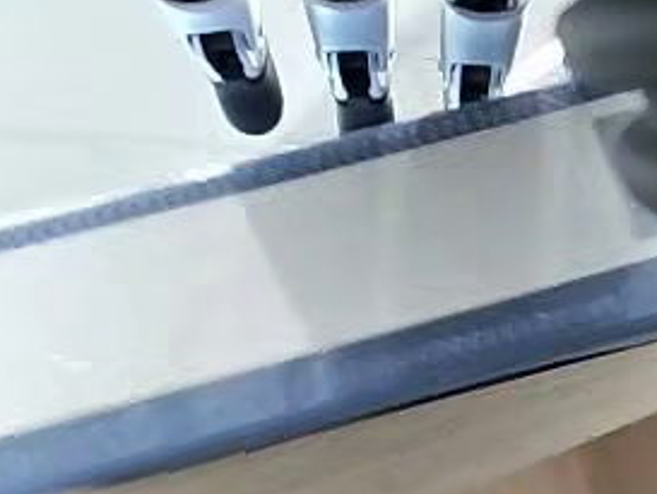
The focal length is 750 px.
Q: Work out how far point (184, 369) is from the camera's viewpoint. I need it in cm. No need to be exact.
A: 12 cm
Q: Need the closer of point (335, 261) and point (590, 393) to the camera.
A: point (335, 261)
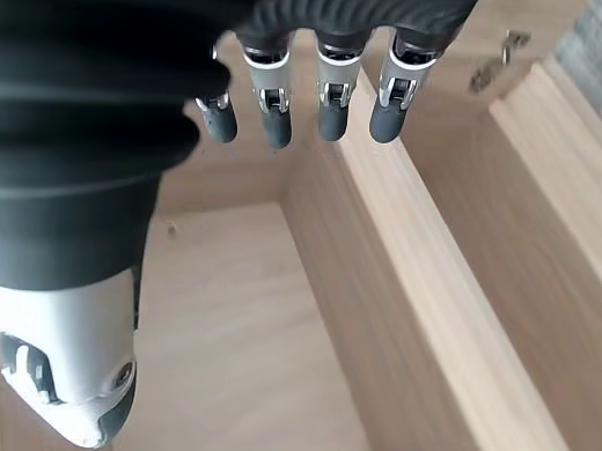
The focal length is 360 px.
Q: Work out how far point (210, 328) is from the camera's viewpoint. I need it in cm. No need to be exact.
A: 56 cm
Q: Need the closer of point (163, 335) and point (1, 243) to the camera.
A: point (1, 243)
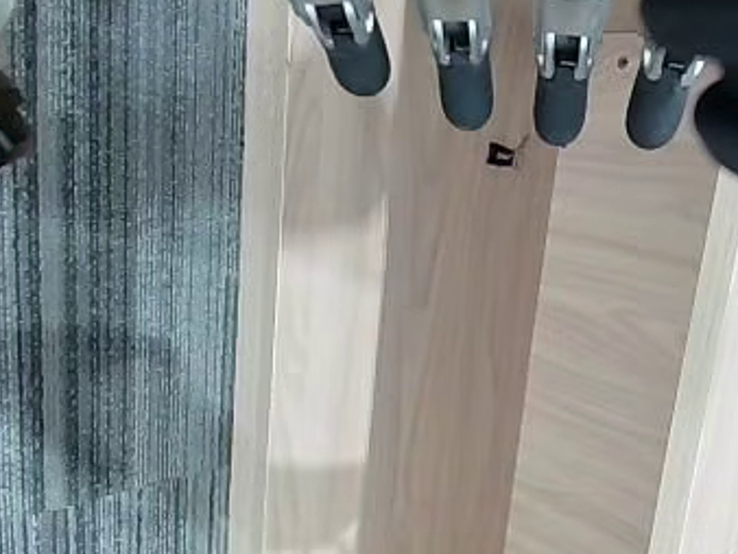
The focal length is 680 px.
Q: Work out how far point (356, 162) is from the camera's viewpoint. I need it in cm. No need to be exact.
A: 60 cm
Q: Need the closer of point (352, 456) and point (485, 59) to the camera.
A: point (485, 59)
